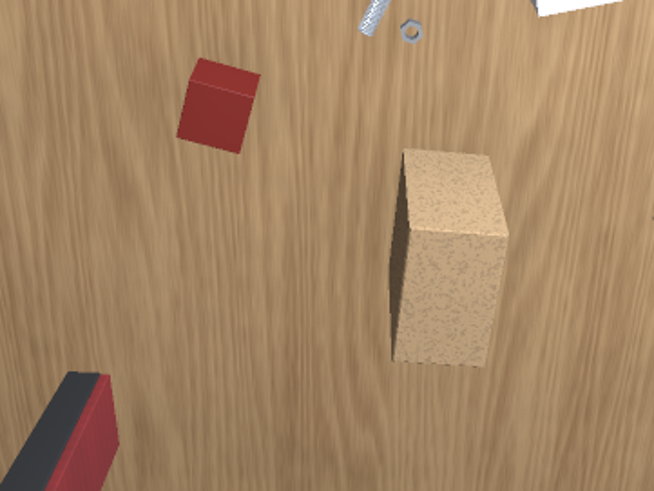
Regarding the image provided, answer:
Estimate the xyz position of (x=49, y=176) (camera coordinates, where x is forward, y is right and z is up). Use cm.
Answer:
(49.1, -13.6, 3.4)

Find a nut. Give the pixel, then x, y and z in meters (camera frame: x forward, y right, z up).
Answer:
(412,24), at (0.438, 0.039, 0.102)

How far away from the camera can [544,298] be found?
0.52 metres

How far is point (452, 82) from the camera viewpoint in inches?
17.99

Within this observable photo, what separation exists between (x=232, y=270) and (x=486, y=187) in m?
0.15

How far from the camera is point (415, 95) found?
46.1 cm

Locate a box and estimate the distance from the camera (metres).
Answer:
(444,258), 0.414 metres

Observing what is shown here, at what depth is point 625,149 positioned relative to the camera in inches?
18.55

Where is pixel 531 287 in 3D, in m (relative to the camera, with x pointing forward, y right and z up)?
(0.515, 0.111, -0.023)

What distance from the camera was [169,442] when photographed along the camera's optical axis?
57.7 cm

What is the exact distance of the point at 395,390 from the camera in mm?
553

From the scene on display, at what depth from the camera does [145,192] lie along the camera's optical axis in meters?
0.49

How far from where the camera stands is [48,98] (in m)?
0.47
